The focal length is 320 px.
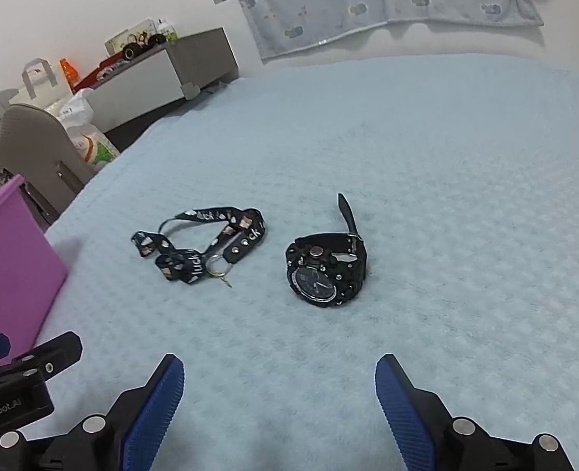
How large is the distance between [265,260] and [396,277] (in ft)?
0.43

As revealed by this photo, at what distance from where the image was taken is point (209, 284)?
31.3 cm

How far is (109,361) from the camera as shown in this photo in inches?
10.42

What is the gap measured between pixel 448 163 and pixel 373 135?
139 millimetres

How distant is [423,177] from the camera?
14.19 inches

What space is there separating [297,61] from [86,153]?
2.813 ft

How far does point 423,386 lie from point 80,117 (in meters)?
1.10

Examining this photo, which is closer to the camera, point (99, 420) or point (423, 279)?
point (99, 420)

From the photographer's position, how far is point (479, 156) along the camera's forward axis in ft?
1.23

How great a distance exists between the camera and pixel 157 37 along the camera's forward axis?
1.02m

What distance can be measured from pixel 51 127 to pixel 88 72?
916mm

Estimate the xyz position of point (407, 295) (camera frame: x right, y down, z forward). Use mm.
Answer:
(95, 46, 240)

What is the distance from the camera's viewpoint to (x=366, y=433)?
6.55 inches

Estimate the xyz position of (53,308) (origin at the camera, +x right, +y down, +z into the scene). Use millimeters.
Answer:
(-353, 94, 370)

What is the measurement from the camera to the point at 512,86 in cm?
59.1

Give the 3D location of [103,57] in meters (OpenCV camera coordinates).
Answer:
(-0.918, -0.958, 1.241)

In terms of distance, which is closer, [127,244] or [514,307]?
[514,307]

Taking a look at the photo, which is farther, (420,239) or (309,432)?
(420,239)

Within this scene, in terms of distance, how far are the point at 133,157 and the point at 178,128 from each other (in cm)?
15.8

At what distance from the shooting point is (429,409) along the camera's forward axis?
7.5 centimetres

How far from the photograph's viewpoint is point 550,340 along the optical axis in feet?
0.56

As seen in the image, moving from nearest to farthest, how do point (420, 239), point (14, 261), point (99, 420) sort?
point (99, 420) < point (420, 239) < point (14, 261)

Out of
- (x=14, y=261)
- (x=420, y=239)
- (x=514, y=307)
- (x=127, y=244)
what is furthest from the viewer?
(x=127, y=244)
